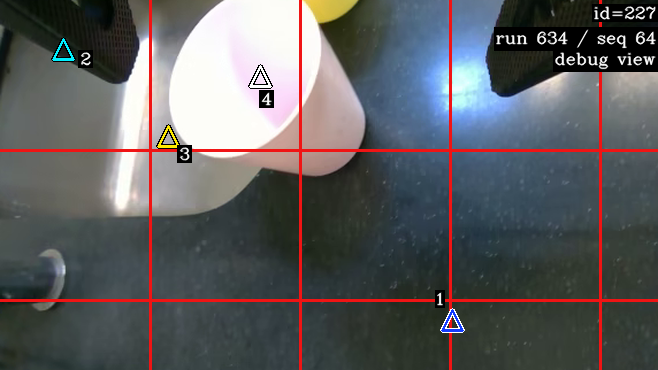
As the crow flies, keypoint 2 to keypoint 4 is 4.9 in.
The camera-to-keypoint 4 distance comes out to 7.7 in.
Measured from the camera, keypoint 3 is 11.4 in away.
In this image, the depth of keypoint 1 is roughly 6.9 in.
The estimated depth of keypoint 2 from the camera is 3.0 in.
